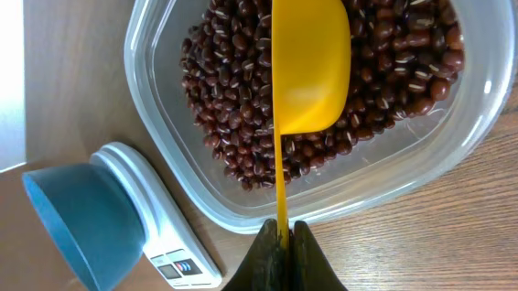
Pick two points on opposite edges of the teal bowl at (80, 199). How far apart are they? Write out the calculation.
Physical size ≈ 14.1 cm
Opposite edges: (58, 166), (125, 274)
Apparent size = sqrt((125 - 58)^2 + (274 - 166)^2) = 127 px
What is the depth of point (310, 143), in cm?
14.0
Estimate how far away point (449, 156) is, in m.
0.07
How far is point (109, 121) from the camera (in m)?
0.40
